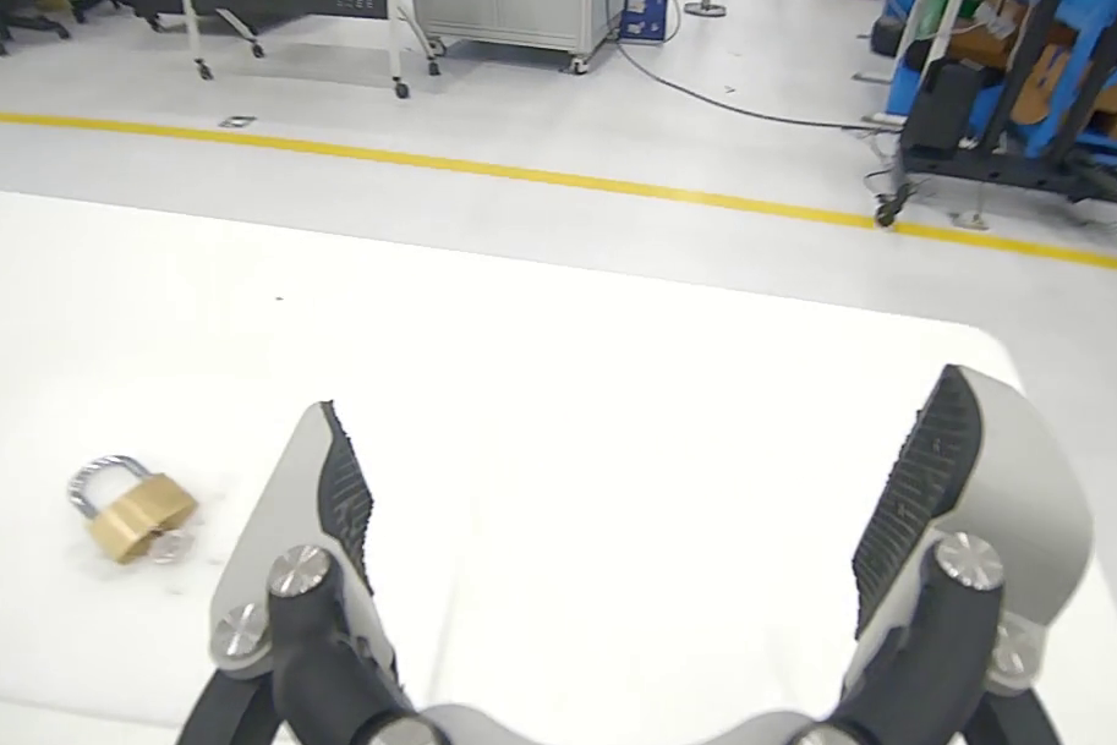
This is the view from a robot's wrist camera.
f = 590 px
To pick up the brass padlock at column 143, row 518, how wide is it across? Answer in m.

0.047

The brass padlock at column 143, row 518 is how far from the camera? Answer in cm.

29.9

